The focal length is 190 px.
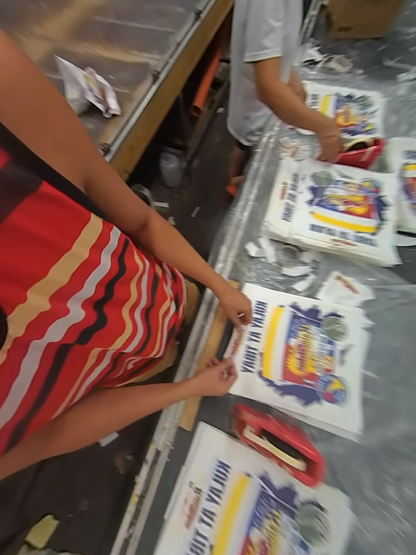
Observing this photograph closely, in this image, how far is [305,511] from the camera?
0.47 metres

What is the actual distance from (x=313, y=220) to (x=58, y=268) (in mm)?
746

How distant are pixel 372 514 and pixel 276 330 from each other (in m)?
0.48

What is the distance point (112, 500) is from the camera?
1075 millimetres

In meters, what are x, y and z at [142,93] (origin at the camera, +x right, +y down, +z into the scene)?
(-0.326, -0.919, 0.972)

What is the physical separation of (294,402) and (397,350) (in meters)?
0.36

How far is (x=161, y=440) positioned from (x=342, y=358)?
57.0 cm

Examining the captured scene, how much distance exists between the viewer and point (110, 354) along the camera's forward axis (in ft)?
1.20

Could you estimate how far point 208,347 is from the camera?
1.914 ft

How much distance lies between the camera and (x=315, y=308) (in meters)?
0.62

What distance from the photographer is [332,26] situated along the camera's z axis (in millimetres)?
1020

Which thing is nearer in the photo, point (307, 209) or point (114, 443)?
point (307, 209)

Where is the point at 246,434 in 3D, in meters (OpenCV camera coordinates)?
(0.090, 0.365, 0.452)

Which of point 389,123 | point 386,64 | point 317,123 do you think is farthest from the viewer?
point 386,64

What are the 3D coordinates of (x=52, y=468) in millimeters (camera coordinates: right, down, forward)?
(-941, 1155, 1175)

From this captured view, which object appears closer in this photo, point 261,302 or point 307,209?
point 261,302

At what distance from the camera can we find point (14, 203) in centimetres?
14.5

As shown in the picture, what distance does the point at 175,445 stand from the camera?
21.22 inches

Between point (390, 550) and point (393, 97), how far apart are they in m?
1.57

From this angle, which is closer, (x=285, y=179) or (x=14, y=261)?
(x=14, y=261)

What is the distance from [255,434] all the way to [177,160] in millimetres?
1798

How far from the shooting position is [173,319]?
52.8 cm

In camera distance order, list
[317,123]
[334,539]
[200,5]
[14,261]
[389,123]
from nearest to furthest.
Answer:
[14,261] < [334,539] < [317,123] < [389,123] < [200,5]
